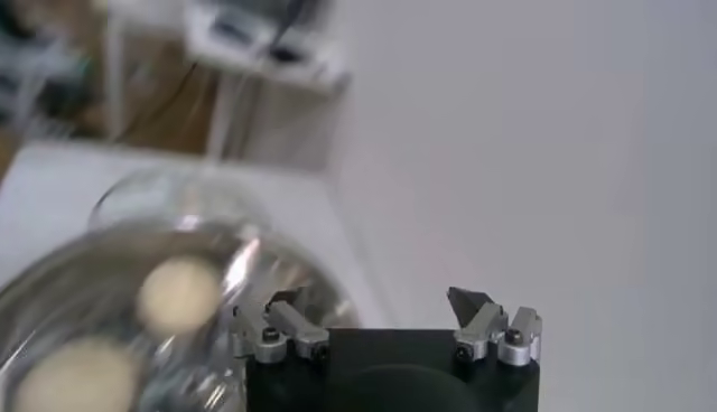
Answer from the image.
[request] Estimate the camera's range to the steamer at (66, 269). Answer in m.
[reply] 0.330
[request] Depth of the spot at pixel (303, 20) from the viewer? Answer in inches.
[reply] 41.1
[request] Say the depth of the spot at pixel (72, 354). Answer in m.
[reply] 0.280
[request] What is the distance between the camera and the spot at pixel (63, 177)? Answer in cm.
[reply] 62.6
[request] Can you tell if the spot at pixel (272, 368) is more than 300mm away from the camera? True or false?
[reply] False
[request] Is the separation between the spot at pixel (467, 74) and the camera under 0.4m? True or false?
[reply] False
